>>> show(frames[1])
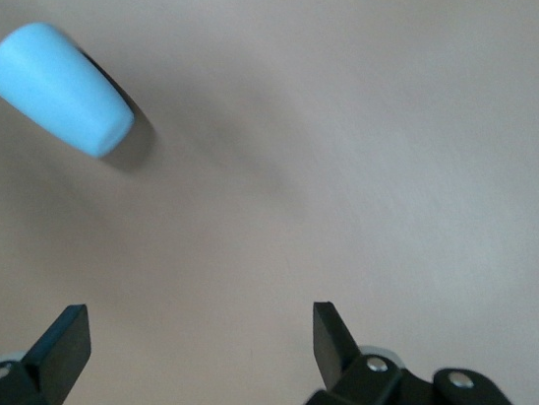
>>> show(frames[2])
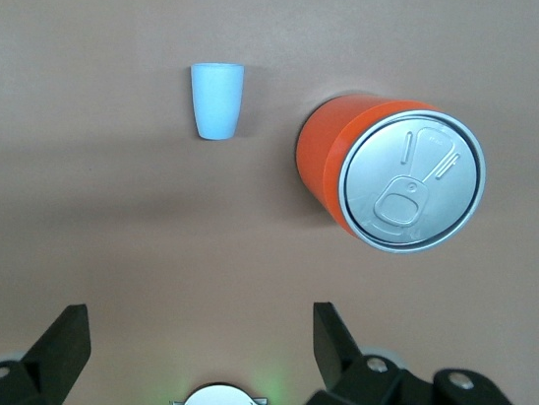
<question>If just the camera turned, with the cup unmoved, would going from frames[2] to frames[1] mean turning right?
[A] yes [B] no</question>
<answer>A</answer>
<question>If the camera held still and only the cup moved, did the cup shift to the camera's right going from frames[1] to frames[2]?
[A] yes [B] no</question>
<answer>A</answer>
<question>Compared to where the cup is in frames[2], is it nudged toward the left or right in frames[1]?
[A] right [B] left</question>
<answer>B</answer>
